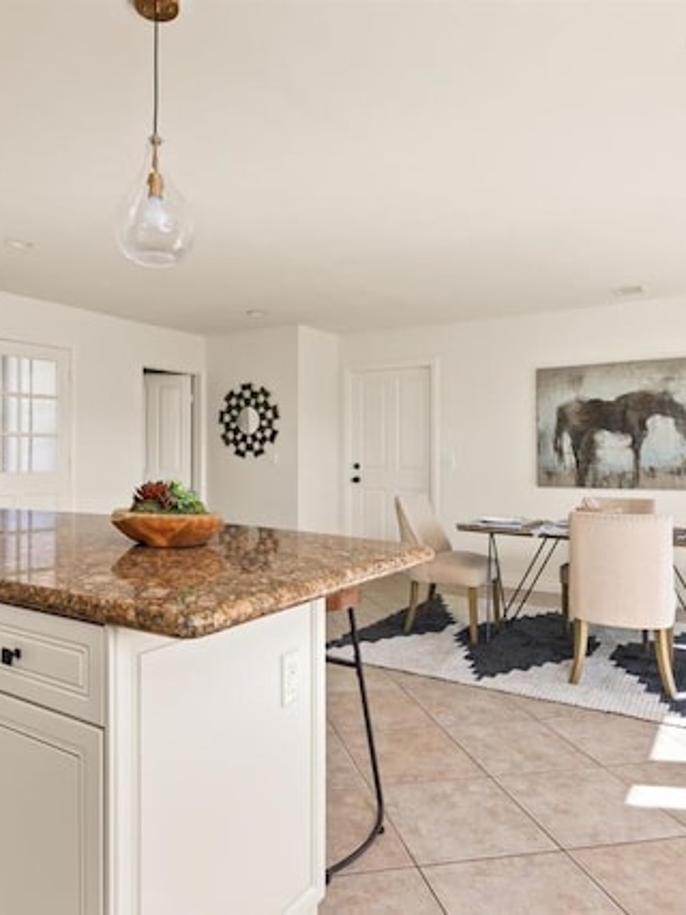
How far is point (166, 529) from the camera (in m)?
1.729
